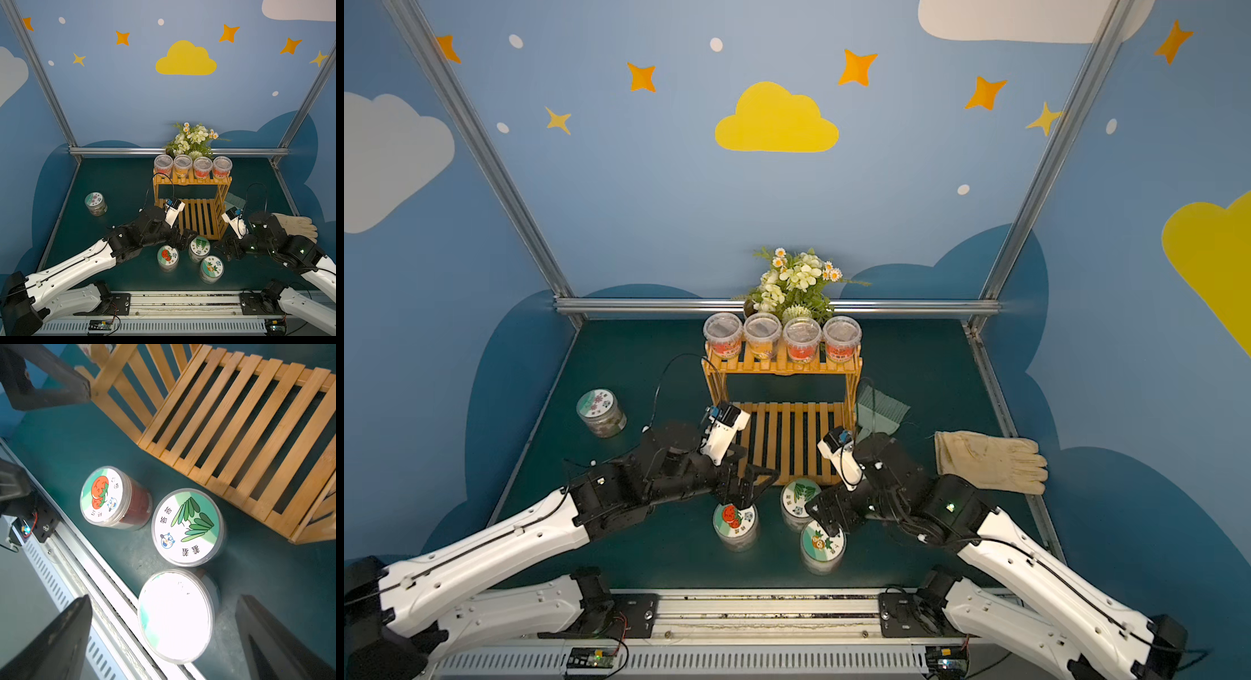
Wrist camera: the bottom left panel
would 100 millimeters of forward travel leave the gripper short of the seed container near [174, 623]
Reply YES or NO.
NO
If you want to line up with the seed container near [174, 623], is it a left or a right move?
right
